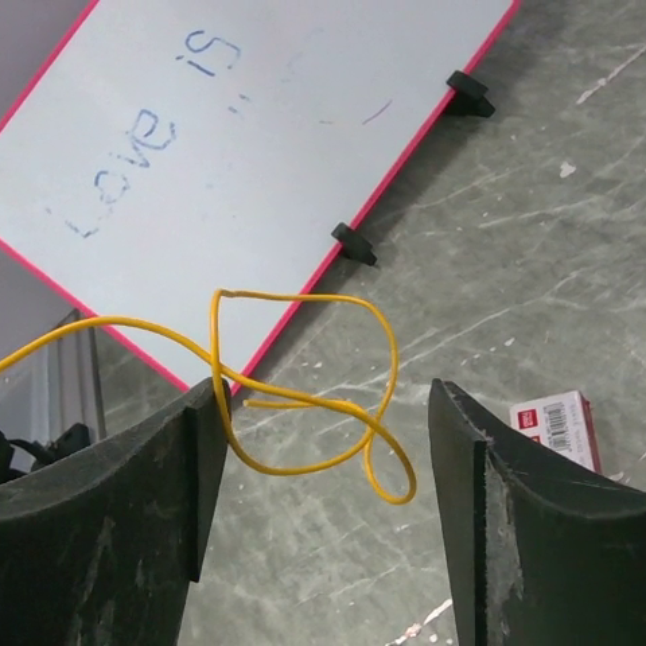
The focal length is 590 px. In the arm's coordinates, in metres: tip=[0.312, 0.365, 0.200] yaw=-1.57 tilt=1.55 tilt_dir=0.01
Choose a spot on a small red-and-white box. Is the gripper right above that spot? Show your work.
Small red-and-white box: at (552, 420)
Spot straight below the gripper: (545, 575)
Gap right in the image ≈ 0.023 m
Gap up in the image ≈ 0.068 m
Image right, in the arm's axes = (cos(yaw), sin(yaw)) = (cos(-1.57), sin(-1.57)) = (0.001, -1.000)
Image up, in the arm's axes = (-sin(yaw), cos(yaw)) = (1.000, 0.001)
Move = gap right · image right + gap up · image up = 0.023 · (0.001, -1.000) + 0.068 · (1.000, 0.001) = (0.068, -0.023) m
New position = tip + move = (0.312, 0.365) + (0.068, -0.023) = (0.380, 0.342) m
Distance to move = √(0.068² + (-0.023)²) = 0.072 m
Lined up (within 0.02 m)? 0.072 ≥ 0.02, so no
